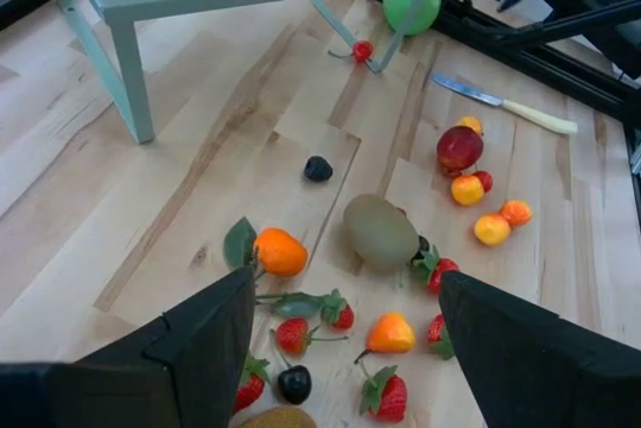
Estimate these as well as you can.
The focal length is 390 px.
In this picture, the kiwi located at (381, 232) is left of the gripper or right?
Going by the photo, right.
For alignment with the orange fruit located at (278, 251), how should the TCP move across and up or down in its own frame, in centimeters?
It's 3.7 centimeters left and 6.6 centimeters down in the gripper's frame.
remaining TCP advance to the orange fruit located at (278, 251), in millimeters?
164 millimeters forward.
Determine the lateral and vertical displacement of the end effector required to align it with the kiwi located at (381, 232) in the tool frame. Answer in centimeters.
To center the kiwi located at (381, 232) on the tool axis, the gripper moves 4.5 centimeters right and 6.5 centimeters down.
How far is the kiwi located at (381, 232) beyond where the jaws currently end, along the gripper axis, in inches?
7.8 inches.
